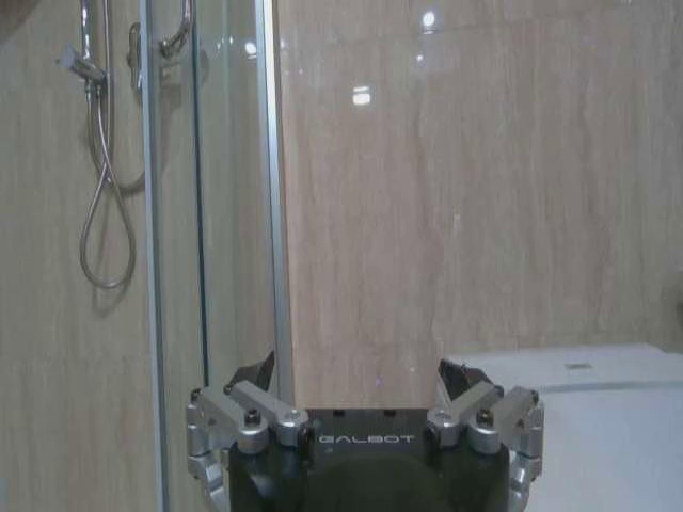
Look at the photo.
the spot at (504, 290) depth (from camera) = 0.865 m
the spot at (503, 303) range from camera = 0.863 m
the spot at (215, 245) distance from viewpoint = 0.571 m
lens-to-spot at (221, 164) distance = 0.613 m
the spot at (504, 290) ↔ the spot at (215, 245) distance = 0.686 m
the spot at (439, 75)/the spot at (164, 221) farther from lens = the spot at (439, 75)
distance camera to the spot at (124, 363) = 0.970 m
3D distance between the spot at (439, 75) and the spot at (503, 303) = 0.469 m
